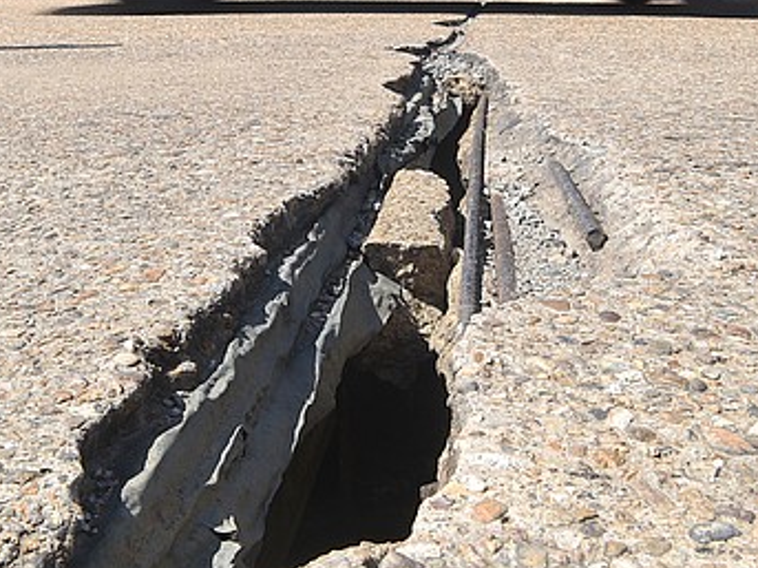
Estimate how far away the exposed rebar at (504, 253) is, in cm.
212.5
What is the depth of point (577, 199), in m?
2.23
